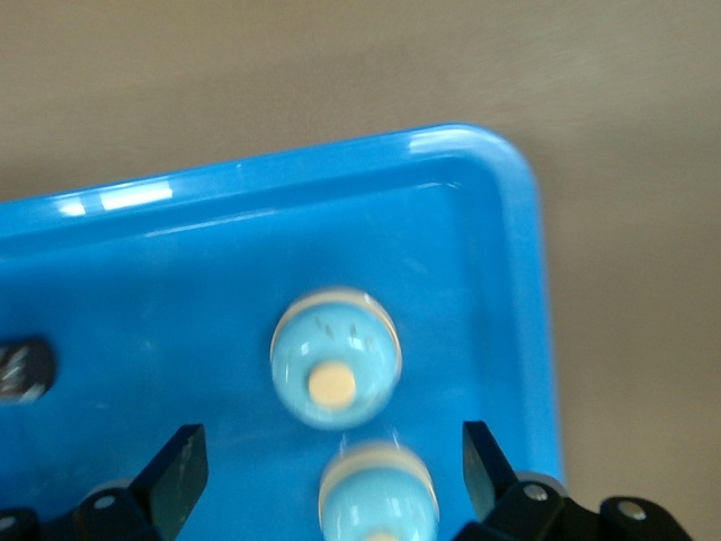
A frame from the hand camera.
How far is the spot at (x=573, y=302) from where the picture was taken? roughly 225 mm
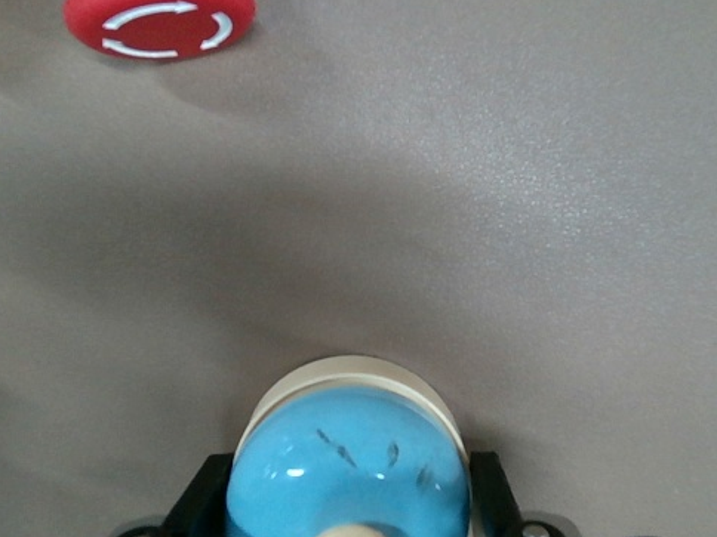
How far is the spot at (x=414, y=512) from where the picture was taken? roughly 120 mm
